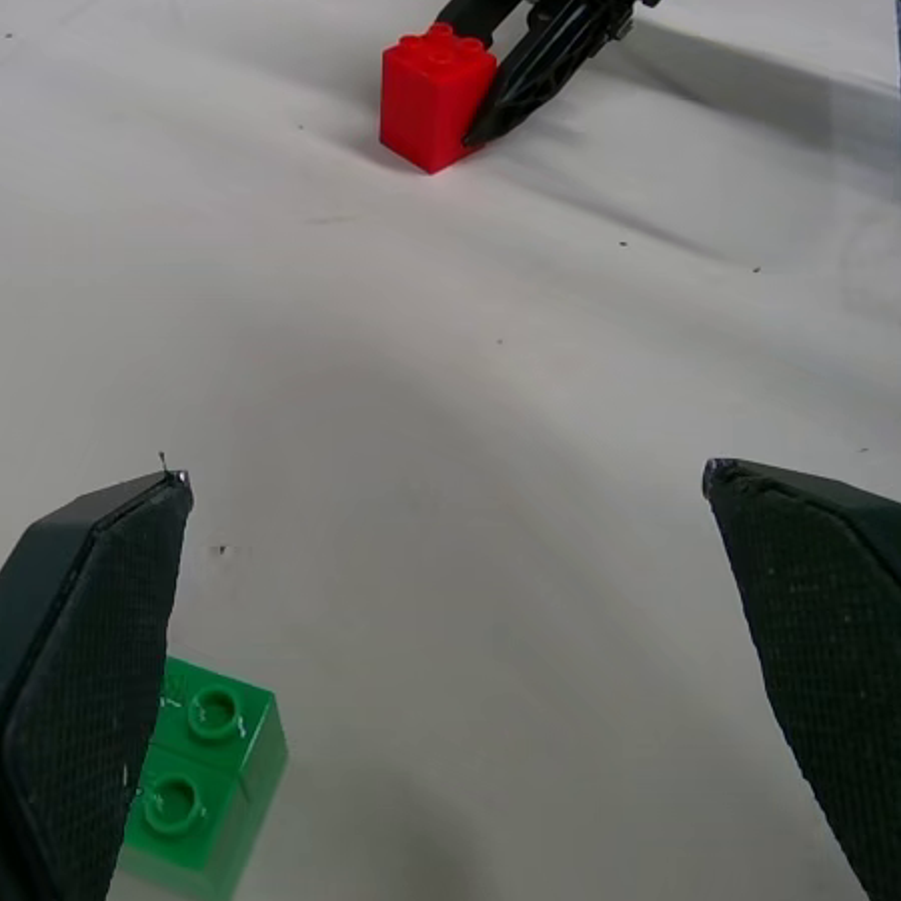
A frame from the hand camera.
Q: Cutting away the image from the bottom up, is the red cube at (435,79) gone before the green cube at (217,745)?
A: No
Q: Starting a slow downward pan at the top of the picture, which would a viewer see before the other: the red cube at (435,79) or the green cube at (217,745)?
A: The red cube
Q: To crop this photo so the green cube at (217,745) stays in but the red cube at (435,79) is cut off, which side should I trim from, left or right?
A: Right
Q: Suppose the green cube at (217,745) is pushed on its right side, camera view. Does it slide toward the red cube at (435,79)?
A: No
